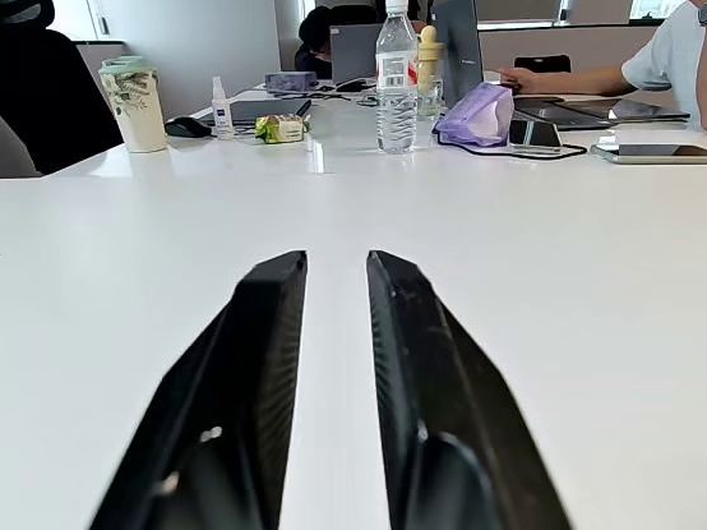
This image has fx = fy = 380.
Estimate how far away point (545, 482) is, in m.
0.051
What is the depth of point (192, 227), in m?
0.406
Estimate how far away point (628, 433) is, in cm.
17.9
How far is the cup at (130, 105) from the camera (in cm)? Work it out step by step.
Real span ≈ 7.6 cm
Edges: (113, 110), (158, 99)
Span in the image = sqrt((158 - 113)^2 + (110 - 99)^2) = 46 px
Distance from the camera = focal length * real span / span in the image = 380 * 7.6 / 46 = 62.8 cm
